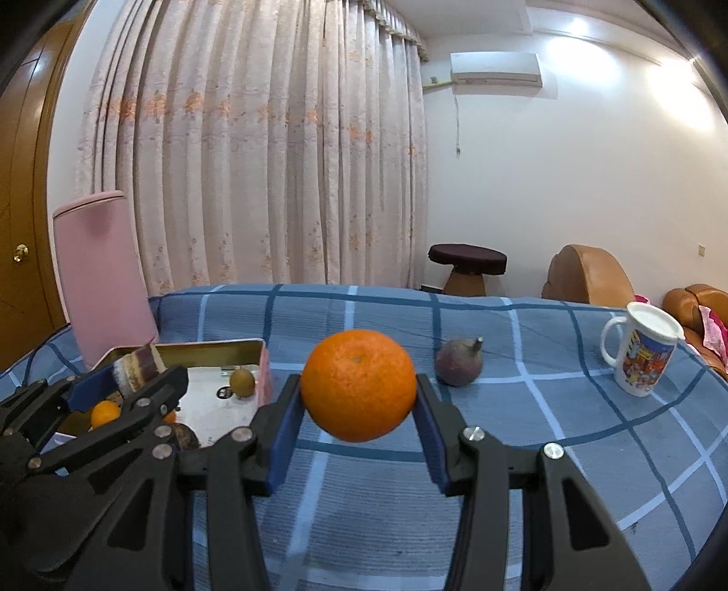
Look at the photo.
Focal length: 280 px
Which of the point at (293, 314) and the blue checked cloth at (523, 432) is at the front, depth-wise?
the blue checked cloth at (523, 432)

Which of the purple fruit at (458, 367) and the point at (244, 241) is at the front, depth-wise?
the purple fruit at (458, 367)

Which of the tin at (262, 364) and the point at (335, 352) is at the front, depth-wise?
the point at (335, 352)

